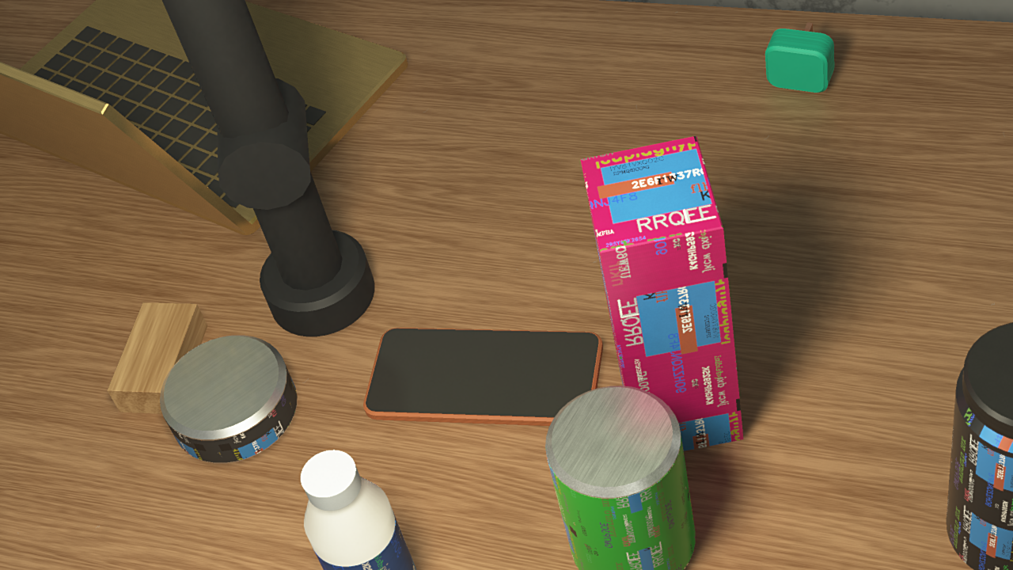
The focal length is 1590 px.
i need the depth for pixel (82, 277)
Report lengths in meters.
Estimated at 1.168 m.
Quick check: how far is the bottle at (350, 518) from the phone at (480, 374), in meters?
Best guess: 0.206 m.
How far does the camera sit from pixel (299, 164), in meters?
0.977 m from the camera.
